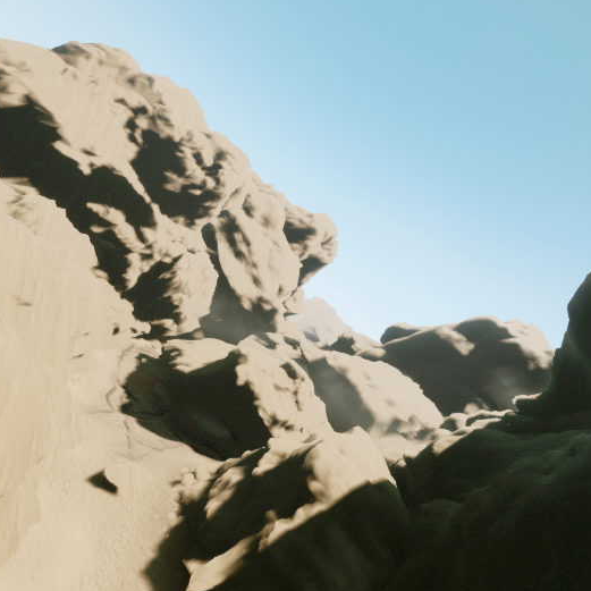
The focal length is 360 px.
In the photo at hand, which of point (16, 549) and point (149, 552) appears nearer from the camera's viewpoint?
point (16, 549)

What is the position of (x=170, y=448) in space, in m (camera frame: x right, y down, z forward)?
(-12.75, 15.87, 37.81)

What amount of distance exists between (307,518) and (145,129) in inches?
2486

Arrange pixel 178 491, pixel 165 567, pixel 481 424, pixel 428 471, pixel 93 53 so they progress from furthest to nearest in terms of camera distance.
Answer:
1. pixel 93 53
2. pixel 481 424
3. pixel 428 471
4. pixel 178 491
5. pixel 165 567

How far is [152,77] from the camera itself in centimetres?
6608

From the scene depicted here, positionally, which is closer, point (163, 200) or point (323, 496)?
point (323, 496)

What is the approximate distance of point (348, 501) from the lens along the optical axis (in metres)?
25.6

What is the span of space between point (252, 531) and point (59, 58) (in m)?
68.8

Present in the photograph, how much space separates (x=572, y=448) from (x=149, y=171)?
65.0 m

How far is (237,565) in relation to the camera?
71.3 ft

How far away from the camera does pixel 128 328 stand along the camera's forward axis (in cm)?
5975

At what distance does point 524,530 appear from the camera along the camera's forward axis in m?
13.4

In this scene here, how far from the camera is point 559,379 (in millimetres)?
41893

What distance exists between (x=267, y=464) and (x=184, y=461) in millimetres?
9746

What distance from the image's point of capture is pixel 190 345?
183ft

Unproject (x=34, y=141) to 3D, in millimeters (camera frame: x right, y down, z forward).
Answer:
(-34924, -20633, 51504)

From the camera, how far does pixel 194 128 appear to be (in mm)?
69294

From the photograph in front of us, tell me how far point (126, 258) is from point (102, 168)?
45.2ft

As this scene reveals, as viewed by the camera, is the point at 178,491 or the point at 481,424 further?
the point at 481,424

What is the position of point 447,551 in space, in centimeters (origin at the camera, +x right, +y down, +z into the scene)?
(884, 1489, 2018)

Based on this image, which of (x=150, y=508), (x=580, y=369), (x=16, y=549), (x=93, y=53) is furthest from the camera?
(x=93, y=53)

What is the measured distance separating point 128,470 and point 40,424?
46.6 ft

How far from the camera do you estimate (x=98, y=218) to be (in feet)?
186
